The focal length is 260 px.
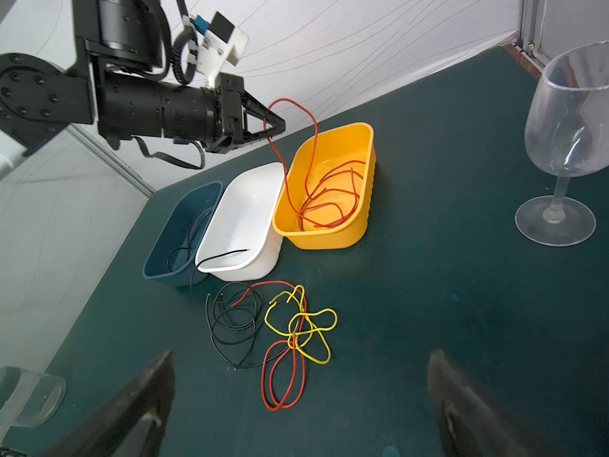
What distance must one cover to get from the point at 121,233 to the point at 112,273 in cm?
17.3

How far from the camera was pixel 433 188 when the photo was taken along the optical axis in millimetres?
408

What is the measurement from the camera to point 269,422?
32.9 centimetres

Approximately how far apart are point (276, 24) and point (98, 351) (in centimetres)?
79.4

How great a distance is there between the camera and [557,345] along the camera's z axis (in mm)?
247

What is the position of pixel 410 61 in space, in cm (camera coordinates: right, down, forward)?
(24.9, -36.8, 59.4)

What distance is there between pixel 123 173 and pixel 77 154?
0.14 m

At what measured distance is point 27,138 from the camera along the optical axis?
0.697 feet

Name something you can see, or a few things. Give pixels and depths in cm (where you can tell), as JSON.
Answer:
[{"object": "red cable", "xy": [315, 134]}, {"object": "yellow bin", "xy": [327, 237], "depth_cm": 38.8}]

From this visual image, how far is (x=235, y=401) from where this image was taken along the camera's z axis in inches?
14.38

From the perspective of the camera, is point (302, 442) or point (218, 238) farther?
point (218, 238)

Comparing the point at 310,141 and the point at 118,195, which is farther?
the point at 118,195

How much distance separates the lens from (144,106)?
25.4 cm

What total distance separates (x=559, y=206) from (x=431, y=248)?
140mm

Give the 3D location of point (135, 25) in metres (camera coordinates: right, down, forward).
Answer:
(-0.156, -0.175, 0.228)

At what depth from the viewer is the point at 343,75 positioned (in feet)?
2.07

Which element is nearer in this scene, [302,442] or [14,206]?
[302,442]

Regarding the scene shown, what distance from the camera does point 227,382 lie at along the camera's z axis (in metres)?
0.39
